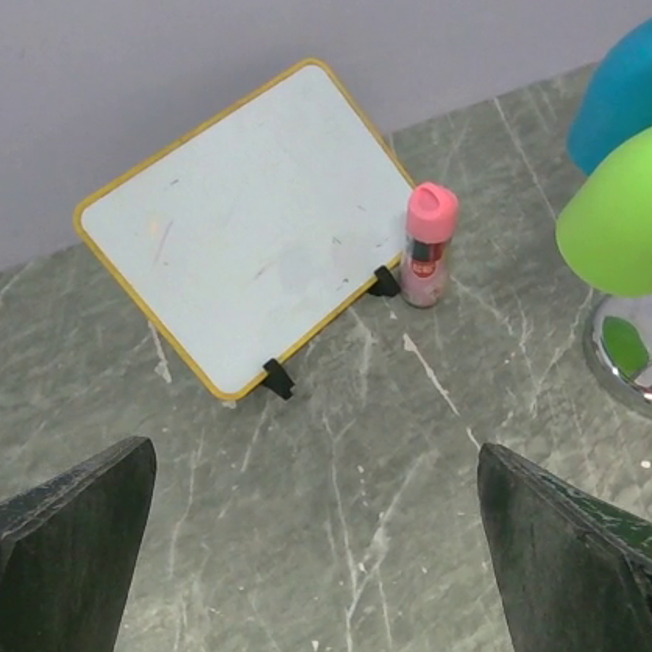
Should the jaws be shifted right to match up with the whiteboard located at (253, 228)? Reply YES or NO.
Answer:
NO.
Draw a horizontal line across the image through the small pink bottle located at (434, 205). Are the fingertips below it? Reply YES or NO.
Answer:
YES.
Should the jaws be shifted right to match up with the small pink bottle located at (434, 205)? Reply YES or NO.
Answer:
YES.
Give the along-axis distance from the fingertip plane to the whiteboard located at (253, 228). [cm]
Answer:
~38.2 cm.
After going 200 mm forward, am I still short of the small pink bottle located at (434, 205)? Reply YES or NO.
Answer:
YES.
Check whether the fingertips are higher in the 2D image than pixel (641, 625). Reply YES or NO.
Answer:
YES.
